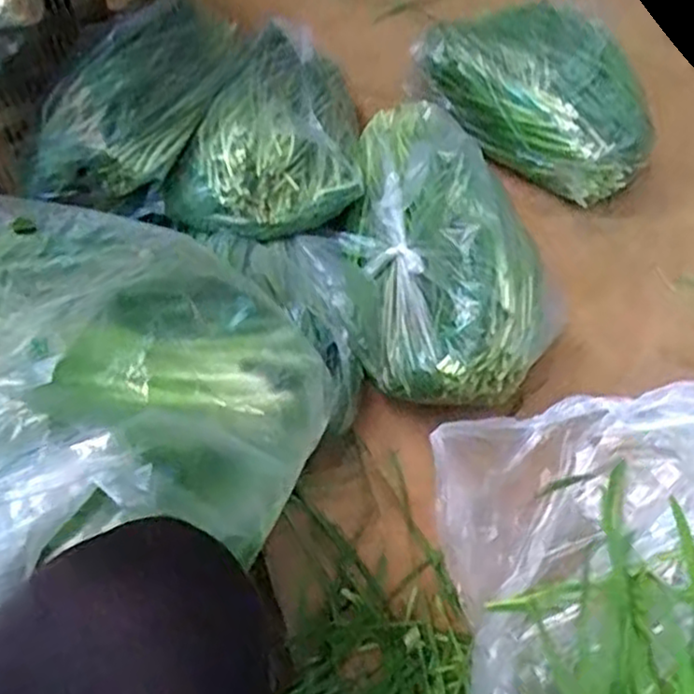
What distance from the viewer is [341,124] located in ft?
3.617

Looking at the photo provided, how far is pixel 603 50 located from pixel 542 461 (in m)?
0.686

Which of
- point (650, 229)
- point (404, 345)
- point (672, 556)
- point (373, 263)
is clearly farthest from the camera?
point (650, 229)

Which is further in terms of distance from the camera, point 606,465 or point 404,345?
point 404,345

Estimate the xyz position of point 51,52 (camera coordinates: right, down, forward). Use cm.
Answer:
(-45.6, -45.5, 114.2)

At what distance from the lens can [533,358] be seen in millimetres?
868

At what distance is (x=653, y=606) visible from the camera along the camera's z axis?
445 millimetres

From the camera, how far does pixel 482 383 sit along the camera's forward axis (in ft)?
2.683

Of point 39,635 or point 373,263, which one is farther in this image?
point 373,263

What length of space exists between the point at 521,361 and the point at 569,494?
0.294 metres

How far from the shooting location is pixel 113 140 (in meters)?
0.951

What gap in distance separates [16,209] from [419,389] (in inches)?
17.90

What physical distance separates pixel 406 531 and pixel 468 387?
0.169 m

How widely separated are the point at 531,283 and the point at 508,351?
10.5 cm

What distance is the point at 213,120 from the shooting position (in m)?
1.009

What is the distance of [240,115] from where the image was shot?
3.241 ft

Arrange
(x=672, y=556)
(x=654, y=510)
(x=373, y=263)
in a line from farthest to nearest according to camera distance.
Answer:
(x=373, y=263) > (x=654, y=510) > (x=672, y=556)

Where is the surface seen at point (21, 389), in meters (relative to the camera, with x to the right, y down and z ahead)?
(-0.164, 0.022, 0.375)

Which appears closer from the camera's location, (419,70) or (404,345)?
(404,345)

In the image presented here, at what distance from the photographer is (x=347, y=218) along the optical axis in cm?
100.6

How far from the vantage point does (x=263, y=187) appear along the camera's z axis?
936 mm

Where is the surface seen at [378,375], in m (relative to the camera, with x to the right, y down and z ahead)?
(0.037, 0.033, 0.869)

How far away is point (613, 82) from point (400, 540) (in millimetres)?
698
